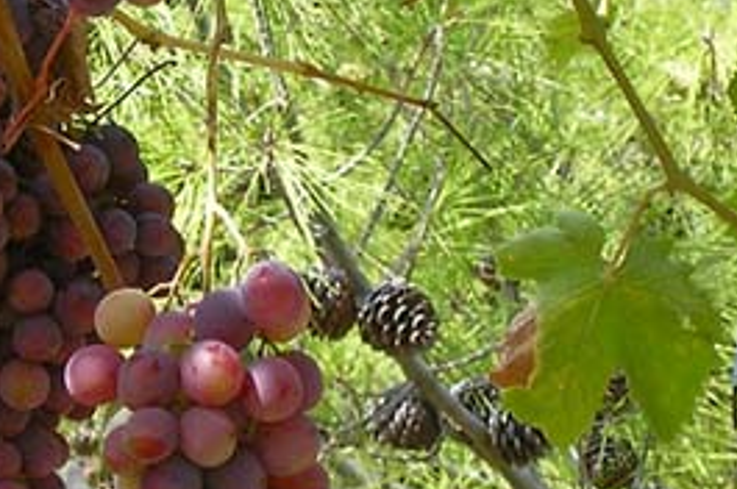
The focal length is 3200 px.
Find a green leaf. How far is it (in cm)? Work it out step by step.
Pixel: (610, 329)
Edge pixels: (532, 231), (685, 423)
Size in the image = sqrt((685 - 532)**2 + (423 - 231)**2) = 246 px
Actual size ~ 9.1 cm
Distance = focal length * actual size / size in the image = 3200 * 9.1 / 246 = 118.4 cm
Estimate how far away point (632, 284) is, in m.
1.19
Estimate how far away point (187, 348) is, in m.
1.05
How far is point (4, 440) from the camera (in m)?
1.17
